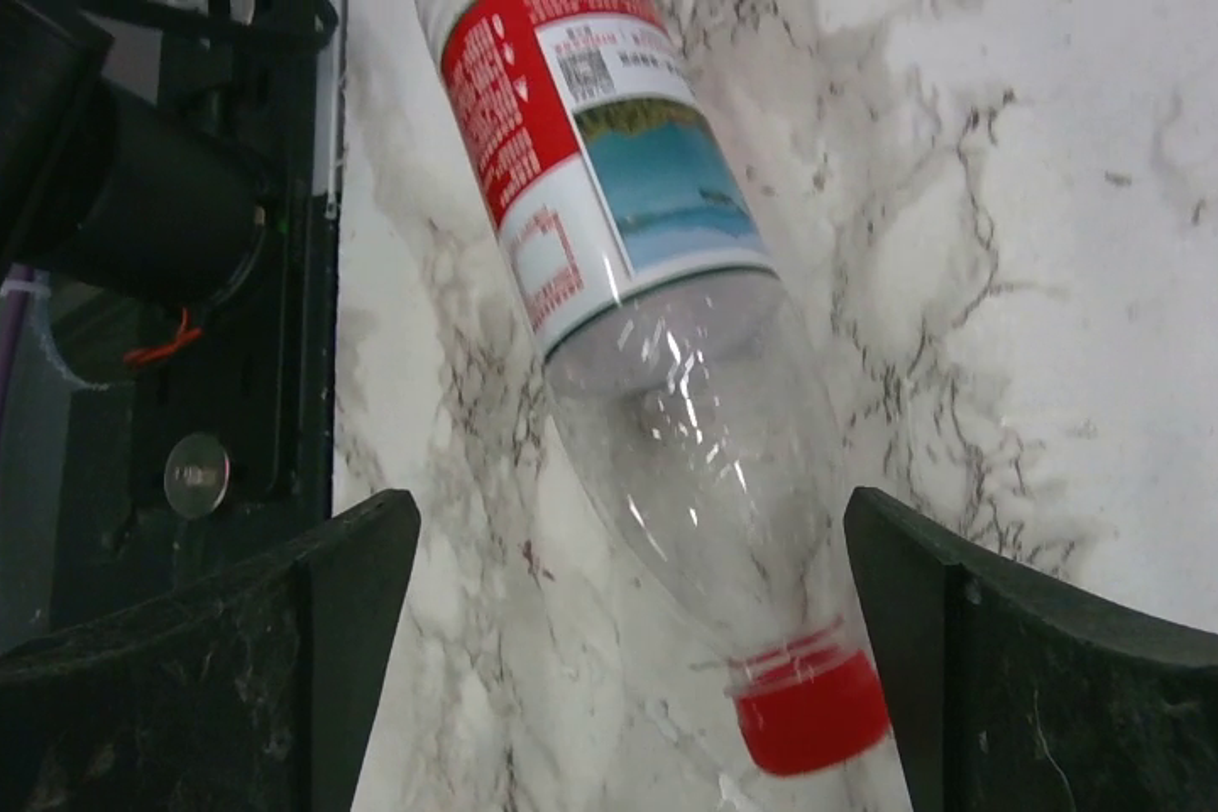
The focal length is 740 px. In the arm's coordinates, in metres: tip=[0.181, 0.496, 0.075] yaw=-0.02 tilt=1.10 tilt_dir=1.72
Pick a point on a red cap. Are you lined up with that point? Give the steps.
Red cap: at (816, 718)
Going straight down, the gripper lands at: (700, 515)
Offset right in the image: about 0.034 m
Offset up in the image: about -0.043 m
Image right, in the arm's axes = (cos(yaw), sin(yaw)) = (cos(-0.02), sin(-0.02)) = (1.000, -0.020)
Image up, in the arm's axes = (-sin(yaw), cos(yaw)) = (0.020, 1.000)
Move = offset right * image right + offset up * image up = 0.034 * (1.000, -0.020) + (-0.043) * (0.020, 1.000) = (0.033, -0.044) m
Goal = tip + move = (0.181, 0.496) + (0.033, -0.044) = (0.214, 0.452) m
Distance to move = sqrt(0.033^2 + (-0.044)^2) = 0.055 m
Lined up (within 0.02 m)? 0.055 >= 0.02, so no
